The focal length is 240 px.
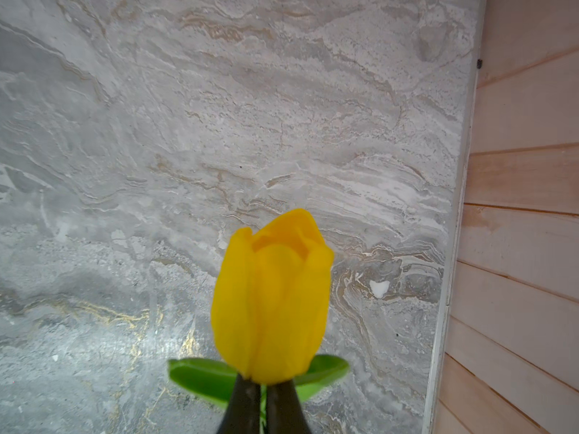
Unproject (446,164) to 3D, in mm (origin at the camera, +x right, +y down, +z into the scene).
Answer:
(151, -49, 254)

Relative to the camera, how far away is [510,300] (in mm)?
278

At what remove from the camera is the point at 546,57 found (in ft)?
0.796

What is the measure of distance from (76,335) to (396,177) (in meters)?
0.330

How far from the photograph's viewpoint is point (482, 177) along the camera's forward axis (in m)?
0.302

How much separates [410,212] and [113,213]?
0.913 ft

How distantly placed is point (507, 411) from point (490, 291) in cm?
11.3

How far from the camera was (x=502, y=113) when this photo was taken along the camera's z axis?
0.921ft

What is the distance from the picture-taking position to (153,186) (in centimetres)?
20.1

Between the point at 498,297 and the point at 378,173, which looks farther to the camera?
the point at 498,297

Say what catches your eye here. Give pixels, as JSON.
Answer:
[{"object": "single yellow tulip", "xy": [272, 301]}]

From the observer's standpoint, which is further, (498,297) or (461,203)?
(461,203)

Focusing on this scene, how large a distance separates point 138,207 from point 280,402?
19.7cm

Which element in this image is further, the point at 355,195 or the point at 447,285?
the point at 447,285

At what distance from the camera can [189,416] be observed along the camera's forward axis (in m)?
0.237

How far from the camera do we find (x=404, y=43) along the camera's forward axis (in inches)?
9.02

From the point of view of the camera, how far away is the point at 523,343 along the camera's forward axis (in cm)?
26.8

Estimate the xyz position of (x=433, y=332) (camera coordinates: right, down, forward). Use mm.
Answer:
(153, 116, 280)
